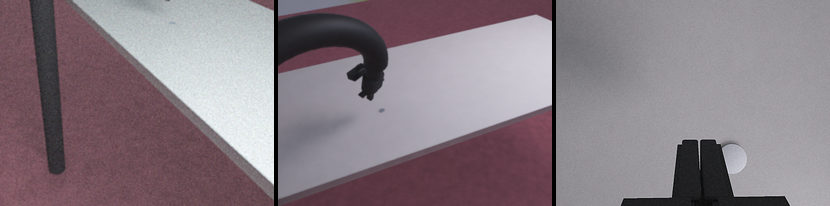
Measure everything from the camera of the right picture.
Q: Depth estimate for point (x=768, y=23), please. (Unit: cm)
A: 15.8
Q: Quick sanity check: the coin at (x=734, y=157) more than 40 cm out from the camera?
A: no
Q: For this image, determine the depth of point (x=773, y=65). (Unit: cm)
A: 15.8
Q: I'd like the distance from the camera to point (x=787, y=96). (Unit: cm)
A: 15.8
Q: Depth reading at point (x=564, y=6)? (Unit: cm)
A: 15.1
Q: need distance the coin at (x=734, y=157) to point (x=768, y=23)
(Unit: cm)
A: 10.5
